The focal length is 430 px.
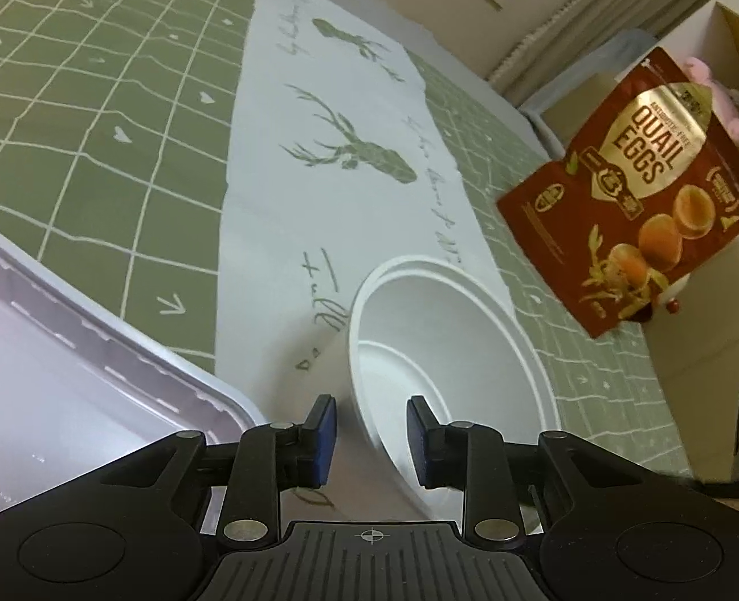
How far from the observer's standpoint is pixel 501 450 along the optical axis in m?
0.09

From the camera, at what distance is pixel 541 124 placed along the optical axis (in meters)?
1.17

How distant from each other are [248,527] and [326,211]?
0.906 ft

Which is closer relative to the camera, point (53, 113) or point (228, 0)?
point (53, 113)

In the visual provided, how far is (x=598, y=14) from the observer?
141.7 cm

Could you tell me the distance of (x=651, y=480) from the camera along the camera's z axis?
6.4 centimetres

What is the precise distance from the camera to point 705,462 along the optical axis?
0.58 m

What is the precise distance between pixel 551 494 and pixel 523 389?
154 millimetres

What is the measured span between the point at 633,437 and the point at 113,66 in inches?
28.26

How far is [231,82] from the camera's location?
32.6cm

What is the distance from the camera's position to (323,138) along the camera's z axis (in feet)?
1.20

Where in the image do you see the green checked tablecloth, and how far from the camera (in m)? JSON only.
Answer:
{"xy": [56, 70], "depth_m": 0.207}

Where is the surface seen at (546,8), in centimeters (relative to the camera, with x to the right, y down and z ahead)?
(84.2, -139.6, 155.8)

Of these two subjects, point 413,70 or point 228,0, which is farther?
point 413,70

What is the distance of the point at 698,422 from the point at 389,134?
76.2cm

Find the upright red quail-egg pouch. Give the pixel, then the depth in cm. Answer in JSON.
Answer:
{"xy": [649, 190], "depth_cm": 46.0}

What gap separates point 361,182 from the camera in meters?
0.37

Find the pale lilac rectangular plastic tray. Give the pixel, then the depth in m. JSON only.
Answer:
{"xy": [56, 378], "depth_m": 0.140}

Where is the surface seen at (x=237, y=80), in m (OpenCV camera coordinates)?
(-0.118, -0.197, 0.333)
